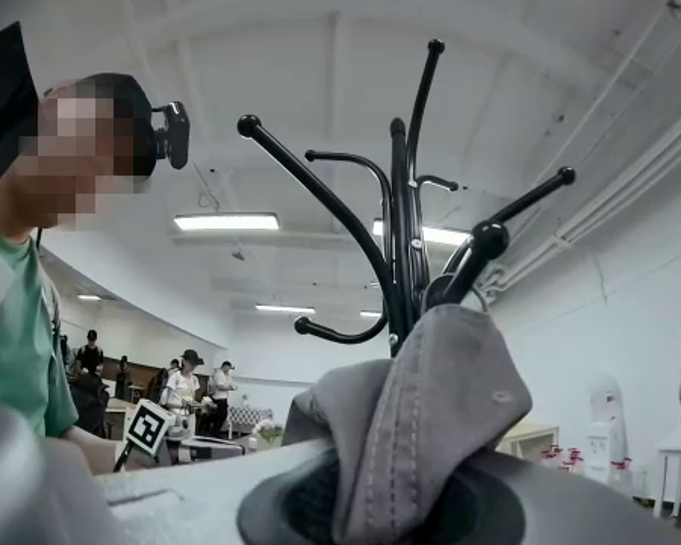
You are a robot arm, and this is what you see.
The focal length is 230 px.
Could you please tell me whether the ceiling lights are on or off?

Switched on

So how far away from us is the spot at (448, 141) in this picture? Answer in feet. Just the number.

7.5

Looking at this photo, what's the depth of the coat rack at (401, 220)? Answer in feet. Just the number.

0.8

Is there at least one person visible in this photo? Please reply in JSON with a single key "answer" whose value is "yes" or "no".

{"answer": "yes"}

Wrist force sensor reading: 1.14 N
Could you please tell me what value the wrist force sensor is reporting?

1.14 N

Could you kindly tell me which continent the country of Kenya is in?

Kenya is in Africa.

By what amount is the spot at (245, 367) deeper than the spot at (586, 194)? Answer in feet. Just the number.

11.9

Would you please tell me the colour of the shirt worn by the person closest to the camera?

The shirt is green.

